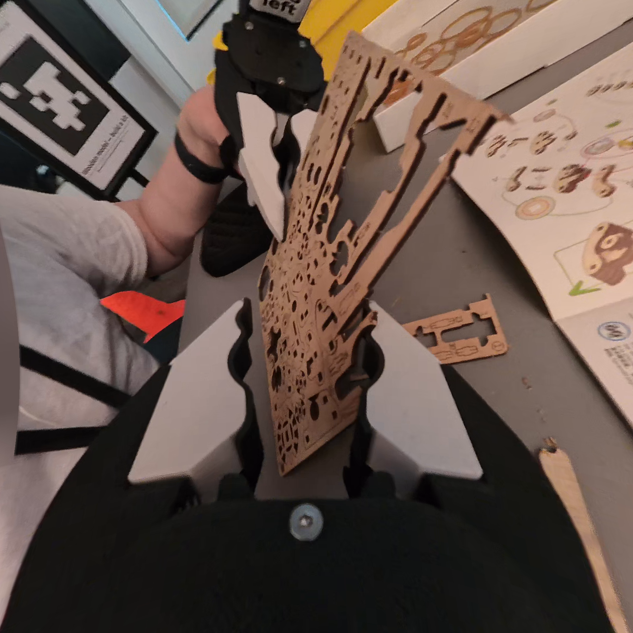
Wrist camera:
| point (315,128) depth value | 0.177 m |
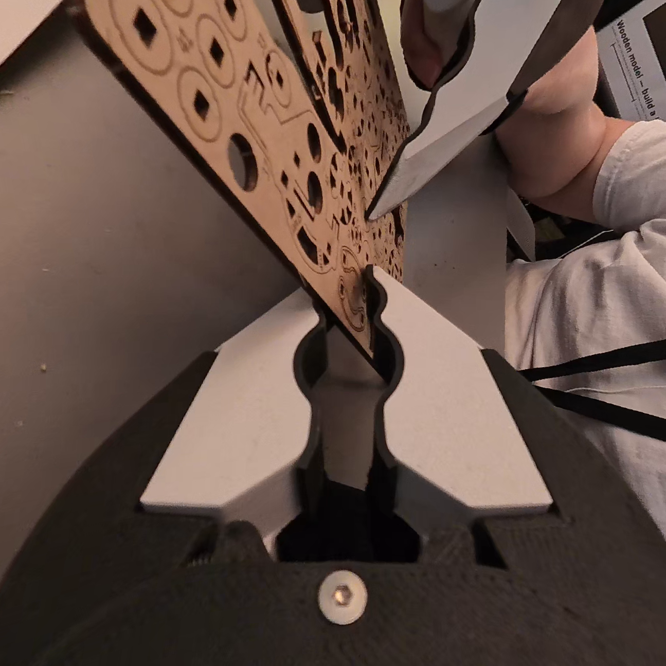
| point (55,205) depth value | 0.122 m |
